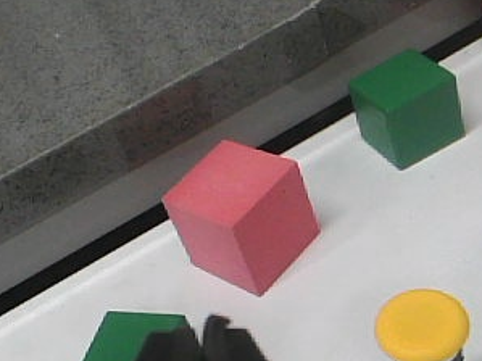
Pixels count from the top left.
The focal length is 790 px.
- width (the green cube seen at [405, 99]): 7 cm.
